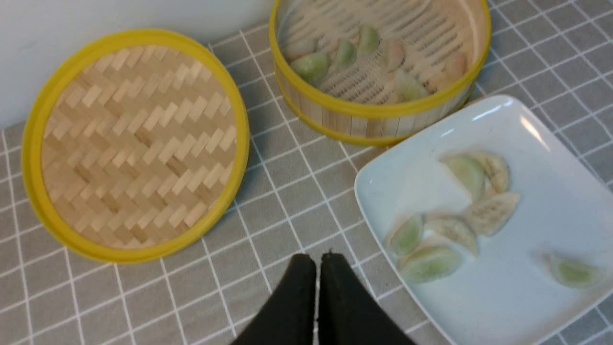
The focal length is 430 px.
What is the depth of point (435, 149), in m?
0.495
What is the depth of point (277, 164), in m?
0.513
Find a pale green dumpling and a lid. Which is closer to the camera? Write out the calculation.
Pale green dumpling: at (435, 261), depth ≈ 42.5 cm
Lid: at (137, 133), depth ≈ 51.0 cm
Depths: 42.5 < 51.0
Closer to the camera: pale green dumpling
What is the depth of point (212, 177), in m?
0.478
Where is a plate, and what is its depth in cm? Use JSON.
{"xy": [501, 304], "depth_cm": 42.3}
